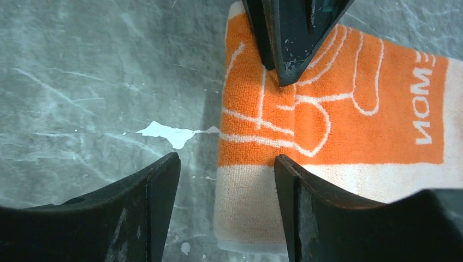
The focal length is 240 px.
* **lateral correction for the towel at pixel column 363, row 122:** right
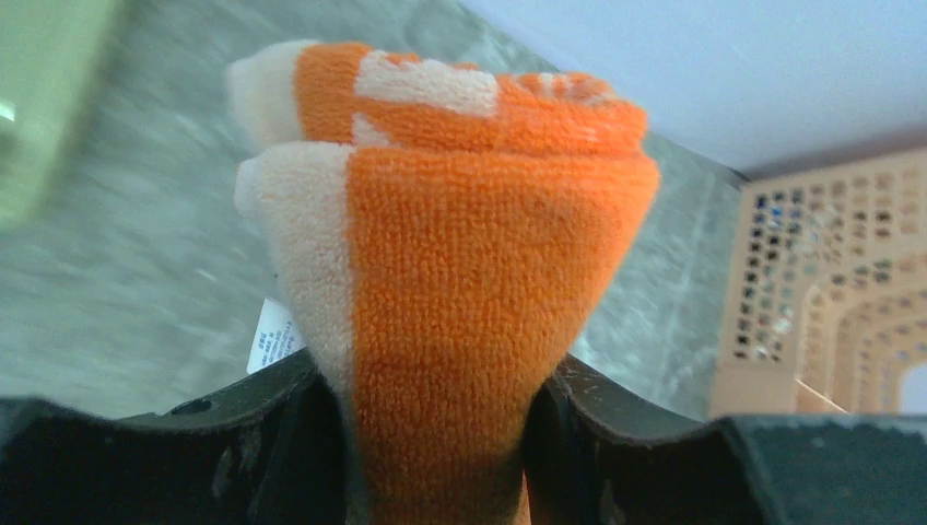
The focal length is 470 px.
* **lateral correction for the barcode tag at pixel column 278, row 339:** left
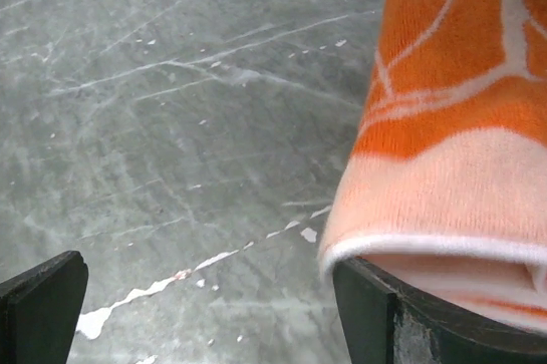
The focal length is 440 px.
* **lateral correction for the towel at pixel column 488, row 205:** right
